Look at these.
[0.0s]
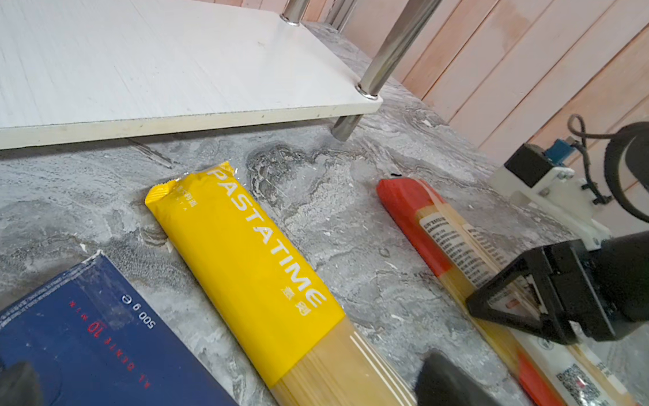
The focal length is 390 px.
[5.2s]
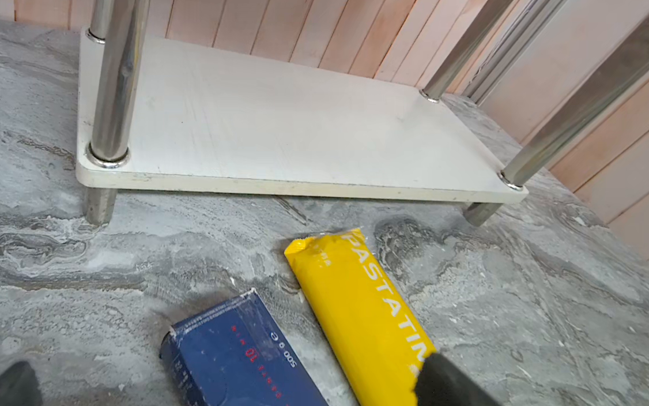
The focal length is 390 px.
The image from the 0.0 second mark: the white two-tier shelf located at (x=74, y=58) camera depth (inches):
10
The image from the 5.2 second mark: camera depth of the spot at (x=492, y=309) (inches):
18
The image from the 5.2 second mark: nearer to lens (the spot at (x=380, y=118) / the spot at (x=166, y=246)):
spot at (x=166, y=246)
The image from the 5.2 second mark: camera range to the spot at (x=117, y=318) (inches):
10
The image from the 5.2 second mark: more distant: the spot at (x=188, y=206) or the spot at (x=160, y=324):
spot at (x=188, y=206)
